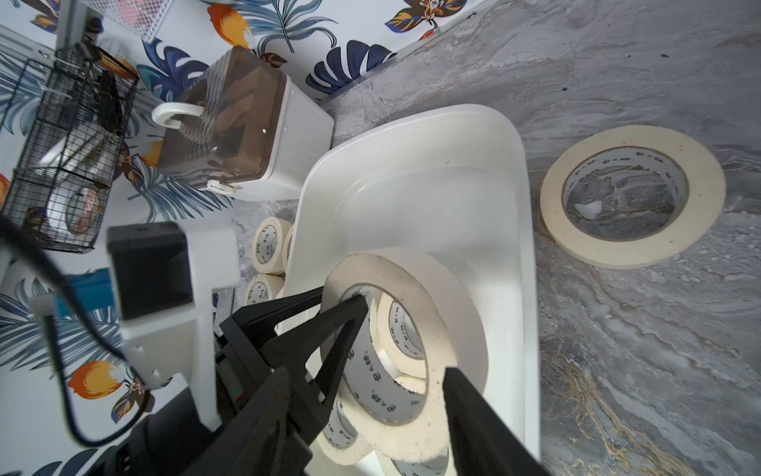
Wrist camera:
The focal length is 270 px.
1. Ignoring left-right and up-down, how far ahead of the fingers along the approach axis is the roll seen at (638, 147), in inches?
approx. 7.1 in
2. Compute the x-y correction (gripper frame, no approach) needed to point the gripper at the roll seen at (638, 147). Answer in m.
right: 0.237 m and up: 0.046 m
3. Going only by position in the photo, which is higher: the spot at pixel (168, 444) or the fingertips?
the fingertips
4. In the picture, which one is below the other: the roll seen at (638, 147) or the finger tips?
the finger tips
